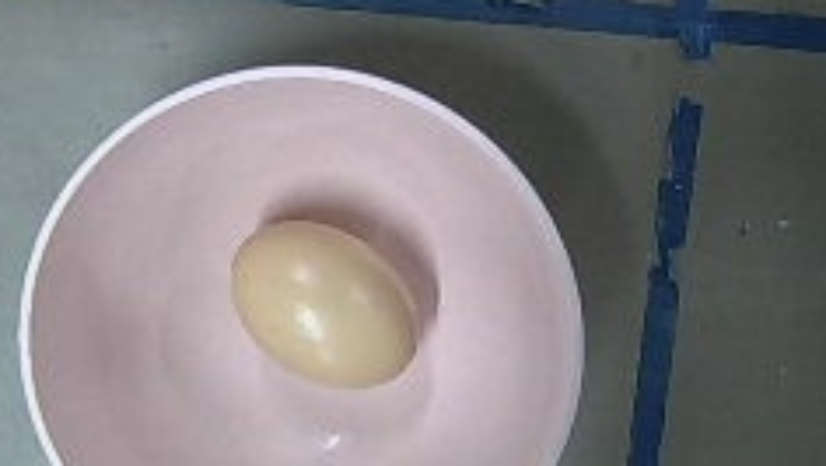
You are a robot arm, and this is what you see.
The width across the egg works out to 5.7 centimeters.
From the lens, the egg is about 45.7 centimeters away.
